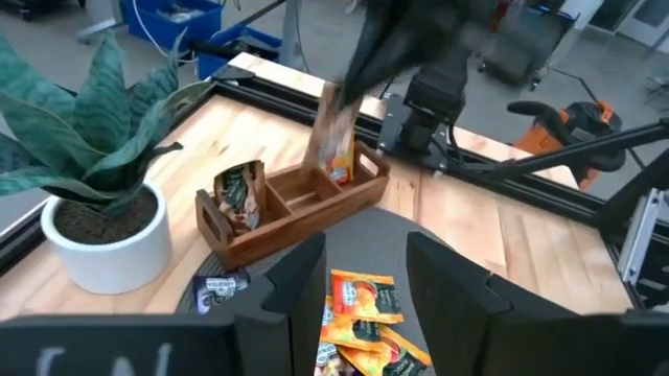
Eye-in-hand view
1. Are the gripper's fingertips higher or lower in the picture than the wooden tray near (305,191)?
In the picture, the gripper's fingertips appear lower than the wooden tray near (305,191).
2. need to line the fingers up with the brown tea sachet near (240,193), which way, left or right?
Left, I think.
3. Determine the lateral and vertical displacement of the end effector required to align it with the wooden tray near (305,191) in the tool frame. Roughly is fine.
It's 6cm to the left and 11cm down in the gripper's frame.
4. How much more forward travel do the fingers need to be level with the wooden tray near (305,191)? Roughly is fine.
Roughly 34cm.
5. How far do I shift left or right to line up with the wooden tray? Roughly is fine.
For the wooden tray: 6cm to the left.
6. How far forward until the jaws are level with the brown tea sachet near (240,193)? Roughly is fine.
About 24cm along the axis.
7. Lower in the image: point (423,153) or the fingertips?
The fingertips are lower in the image.
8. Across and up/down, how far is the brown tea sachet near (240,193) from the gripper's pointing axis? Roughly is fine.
You'd move 11cm to the left and 7cm down.
